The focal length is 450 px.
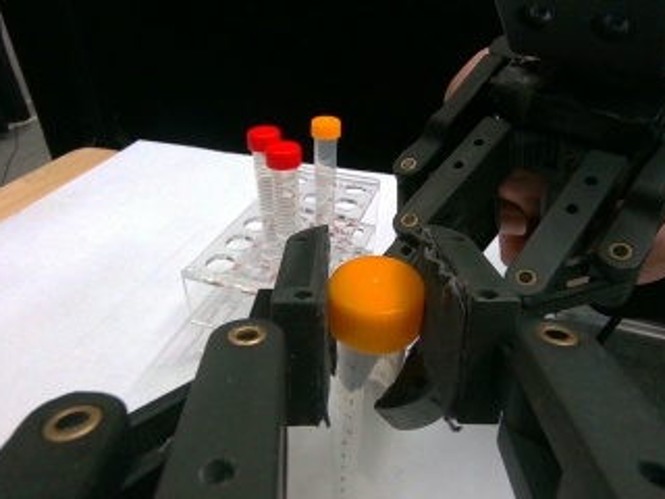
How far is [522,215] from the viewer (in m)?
0.178

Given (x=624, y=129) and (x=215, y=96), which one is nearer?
(x=624, y=129)

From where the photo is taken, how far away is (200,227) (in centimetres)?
42.9

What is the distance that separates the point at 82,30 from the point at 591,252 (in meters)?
1.472

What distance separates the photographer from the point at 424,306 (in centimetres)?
9.1

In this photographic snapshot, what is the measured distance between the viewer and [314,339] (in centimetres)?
7.6

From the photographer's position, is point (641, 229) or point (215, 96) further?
point (215, 96)

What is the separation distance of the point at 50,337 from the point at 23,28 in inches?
48.81

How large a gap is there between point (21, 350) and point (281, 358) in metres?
0.313

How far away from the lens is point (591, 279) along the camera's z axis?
4.39 inches

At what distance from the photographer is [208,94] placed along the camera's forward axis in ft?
3.739

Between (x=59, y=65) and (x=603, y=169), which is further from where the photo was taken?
(x=59, y=65)

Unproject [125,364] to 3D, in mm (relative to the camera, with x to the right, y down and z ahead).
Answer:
(-134, 75, 292)

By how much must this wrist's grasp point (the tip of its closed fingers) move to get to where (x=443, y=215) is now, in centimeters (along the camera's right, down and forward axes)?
(2.5, -1.8, 2.6)

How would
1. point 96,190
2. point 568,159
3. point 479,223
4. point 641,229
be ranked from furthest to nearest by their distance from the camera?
point 96,190 > point 479,223 > point 568,159 > point 641,229

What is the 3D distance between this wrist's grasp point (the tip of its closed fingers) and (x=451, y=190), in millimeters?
45

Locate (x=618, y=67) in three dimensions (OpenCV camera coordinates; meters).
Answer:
(0.080, -0.051, 0.125)

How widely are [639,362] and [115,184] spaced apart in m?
1.215

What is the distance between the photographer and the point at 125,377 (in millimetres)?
283

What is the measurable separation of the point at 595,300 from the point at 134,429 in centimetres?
10.5

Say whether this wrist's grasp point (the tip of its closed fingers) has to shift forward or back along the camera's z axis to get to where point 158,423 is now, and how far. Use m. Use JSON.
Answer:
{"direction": "back", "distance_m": 0.048}

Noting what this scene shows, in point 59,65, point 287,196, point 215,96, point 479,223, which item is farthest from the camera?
point 59,65

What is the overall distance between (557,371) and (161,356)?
28.2 cm

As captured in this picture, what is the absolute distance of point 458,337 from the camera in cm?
7.6

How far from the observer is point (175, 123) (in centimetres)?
126.1

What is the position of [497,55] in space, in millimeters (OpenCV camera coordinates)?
(58, -68, 157)

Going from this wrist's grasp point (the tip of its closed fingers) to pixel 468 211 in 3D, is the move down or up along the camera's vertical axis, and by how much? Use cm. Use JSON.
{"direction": "up", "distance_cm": 2.0}
